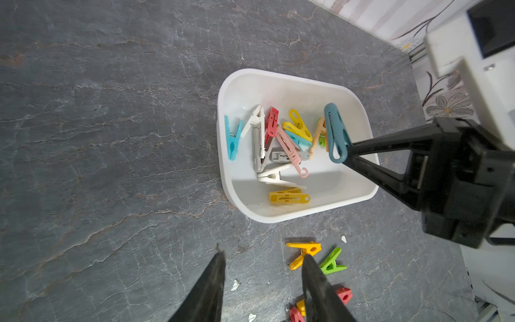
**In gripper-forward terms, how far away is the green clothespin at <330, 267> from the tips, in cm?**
approximately 10.9 cm

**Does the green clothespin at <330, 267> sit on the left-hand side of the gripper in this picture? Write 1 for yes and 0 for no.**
0

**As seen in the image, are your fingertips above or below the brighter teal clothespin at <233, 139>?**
below

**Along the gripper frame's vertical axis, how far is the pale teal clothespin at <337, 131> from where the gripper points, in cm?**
3.1 cm up

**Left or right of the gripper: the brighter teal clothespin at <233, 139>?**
left

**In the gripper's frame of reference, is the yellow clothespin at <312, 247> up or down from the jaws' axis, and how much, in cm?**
13.1 cm down

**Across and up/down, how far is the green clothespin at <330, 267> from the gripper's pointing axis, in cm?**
10.2 cm right / 16.8 cm down

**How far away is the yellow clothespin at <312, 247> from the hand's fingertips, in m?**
approximately 0.186 m

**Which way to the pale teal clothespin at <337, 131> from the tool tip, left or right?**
right

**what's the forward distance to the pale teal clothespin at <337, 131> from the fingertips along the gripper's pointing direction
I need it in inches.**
approximately 4.2 in

